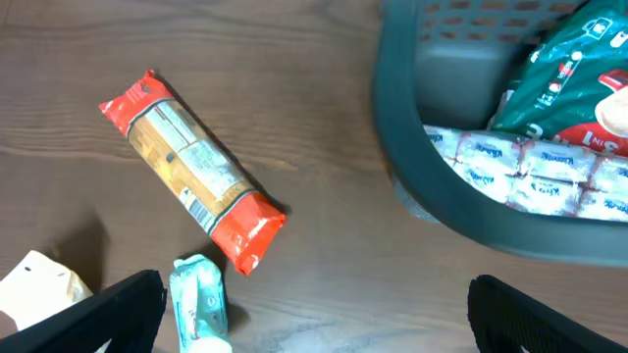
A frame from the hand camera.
**State whether the red-ended packet at (234, 214) lies to the right or left of the basket at (456, 43) as seen in the image.
a: left
b: right**
a

**Horizontally, relative to the teal pack at (565, 107), is the basket at (456, 43) left or right in the picture?
a: right
b: left**
b

**Up or down: where is the red-ended packet at (234, 214) in the image relative to the basket at (456, 43)?
a: down
b: up**
a

**Does a forward move of 600 millimetres take the gripper's fingertips past the red-ended packet at (234, 214)?
a: Yes
b: No**
a

**The red-ended packet at (234, 214) doesn't move. Which direction in the frame, up or down, does the teal pack at (565, 107) have to travel to reach it?
a: down
b: up**
a

